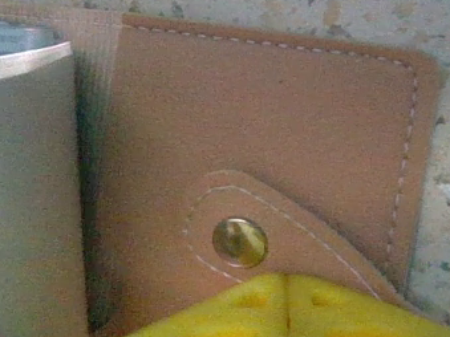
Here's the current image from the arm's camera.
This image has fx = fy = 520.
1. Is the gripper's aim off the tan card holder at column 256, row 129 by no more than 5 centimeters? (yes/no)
Yes
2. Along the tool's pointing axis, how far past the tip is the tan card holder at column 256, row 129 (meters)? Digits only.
0.017
